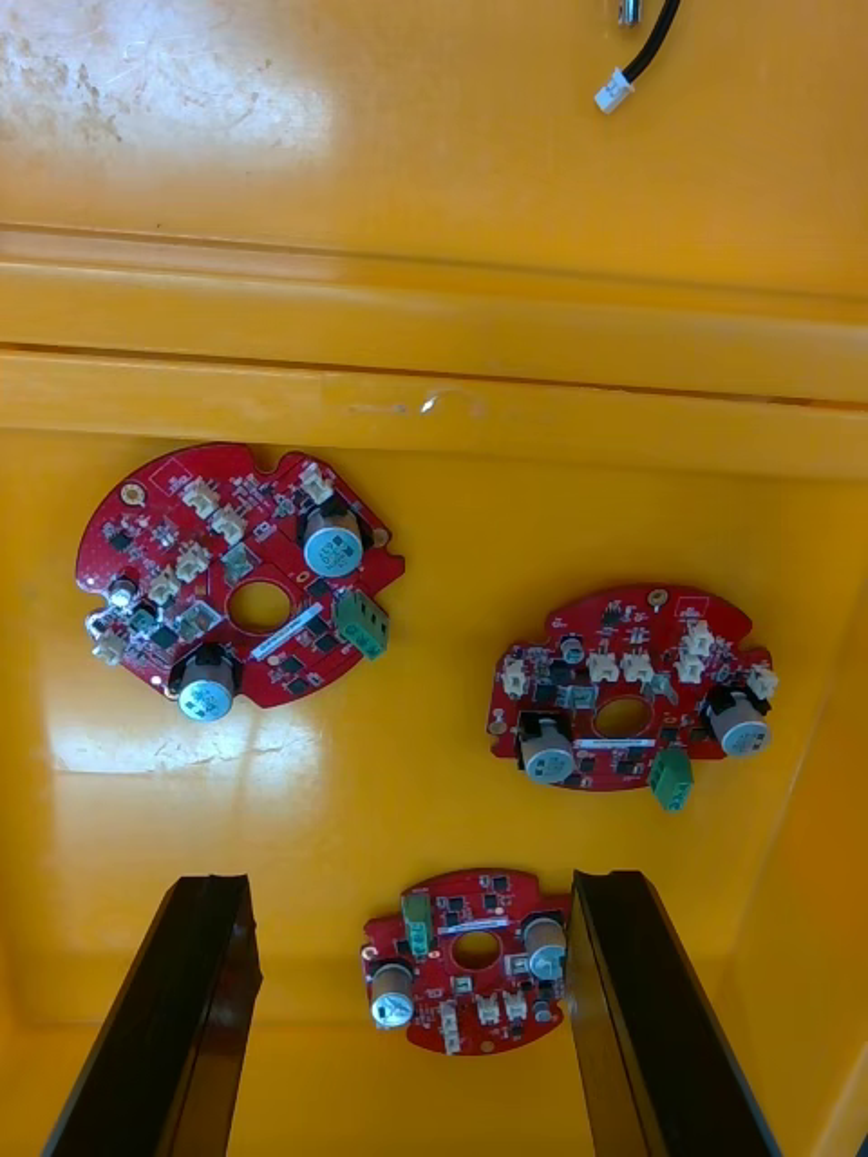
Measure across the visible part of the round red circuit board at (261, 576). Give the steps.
Actual size ≈ 8.7 cm
Edges: (80, 553), (377, 591)
Size in the image = √((377 − 80)² + (591 − 553)²) = 299 px
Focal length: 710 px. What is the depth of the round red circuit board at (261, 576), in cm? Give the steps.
Depth = focal length × actual size ÷ size in the image = 710 × 8.7 ÷ 299 = 20.7 cm
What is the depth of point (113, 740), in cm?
24.1
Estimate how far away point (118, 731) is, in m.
0.24
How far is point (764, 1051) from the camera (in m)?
0.28
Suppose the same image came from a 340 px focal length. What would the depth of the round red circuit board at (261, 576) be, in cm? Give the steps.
Depth = focal length × actual size ÷ size in the image = 340 × 8.7 ÷ 299 = 9.9 cm
